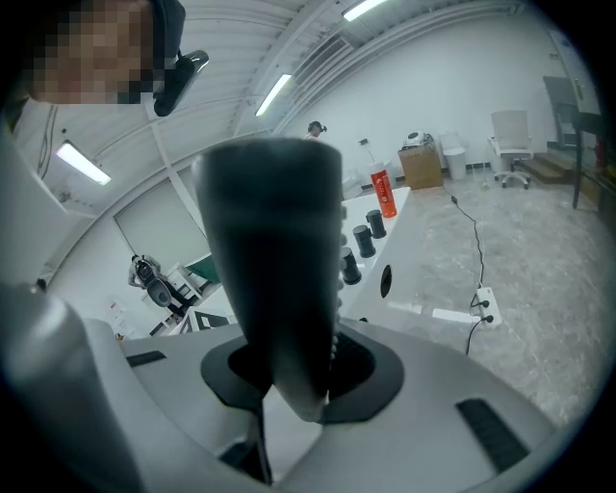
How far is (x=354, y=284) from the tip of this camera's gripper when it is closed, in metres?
0.261

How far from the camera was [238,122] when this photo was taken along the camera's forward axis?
8.123ft

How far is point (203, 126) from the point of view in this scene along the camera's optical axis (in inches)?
83.45

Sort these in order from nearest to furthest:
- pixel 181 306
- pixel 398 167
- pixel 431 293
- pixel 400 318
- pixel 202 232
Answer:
pixel 400 318
pixel 431 293
pixel 181 306
pixel 398 167
pixel 202 232

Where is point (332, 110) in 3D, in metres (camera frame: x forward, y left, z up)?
(2.618, -0.560, 3.033)

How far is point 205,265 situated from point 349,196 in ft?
10.864

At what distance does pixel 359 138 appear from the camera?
8.928ft

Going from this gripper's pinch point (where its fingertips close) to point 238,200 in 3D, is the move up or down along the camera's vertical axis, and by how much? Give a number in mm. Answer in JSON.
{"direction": "up", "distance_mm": 69}

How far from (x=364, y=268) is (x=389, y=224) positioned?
231 mm

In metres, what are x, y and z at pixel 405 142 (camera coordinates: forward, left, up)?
(1.788, -1.561, 1.613)

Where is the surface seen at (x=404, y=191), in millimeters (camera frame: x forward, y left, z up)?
(679, -523, 280)

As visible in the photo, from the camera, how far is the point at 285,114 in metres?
3.080

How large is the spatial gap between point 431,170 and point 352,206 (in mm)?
1879

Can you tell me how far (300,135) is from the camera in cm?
356.7

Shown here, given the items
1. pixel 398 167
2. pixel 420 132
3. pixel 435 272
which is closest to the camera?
pixel 435 272

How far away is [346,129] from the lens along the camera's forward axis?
275.2cm

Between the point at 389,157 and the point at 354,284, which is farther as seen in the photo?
the point at 389,157

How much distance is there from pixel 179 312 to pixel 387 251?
336.7 centimetres

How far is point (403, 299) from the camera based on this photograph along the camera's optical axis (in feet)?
1.964

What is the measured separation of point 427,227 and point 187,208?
432.1cm

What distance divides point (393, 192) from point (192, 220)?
3894 mm

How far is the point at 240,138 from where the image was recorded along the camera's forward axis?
319.7cm

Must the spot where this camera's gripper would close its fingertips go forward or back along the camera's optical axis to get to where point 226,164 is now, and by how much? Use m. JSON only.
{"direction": "back", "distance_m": 0.057}

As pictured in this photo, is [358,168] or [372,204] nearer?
[372,204]

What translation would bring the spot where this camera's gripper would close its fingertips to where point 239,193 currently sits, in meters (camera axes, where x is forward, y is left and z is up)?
(-0.056, 0.019, 0.072)

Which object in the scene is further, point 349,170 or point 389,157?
point 349,170

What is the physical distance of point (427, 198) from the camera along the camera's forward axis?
5.213 feet
